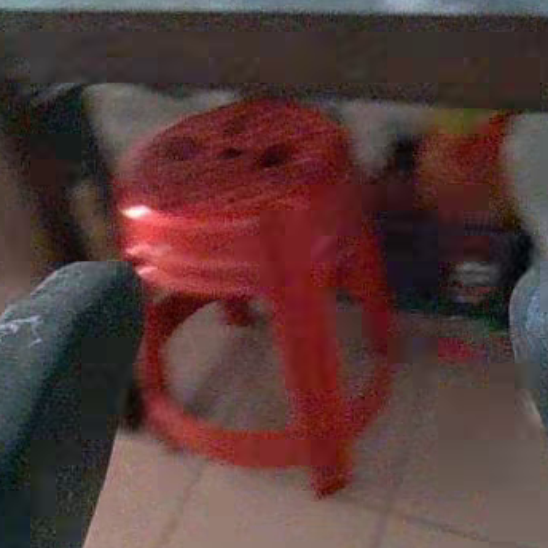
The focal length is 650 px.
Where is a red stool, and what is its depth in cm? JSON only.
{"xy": [241, 201], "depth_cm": 67.7}
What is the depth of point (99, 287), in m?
0.083
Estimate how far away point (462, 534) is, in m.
0.840
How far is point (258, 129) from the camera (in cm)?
80.7
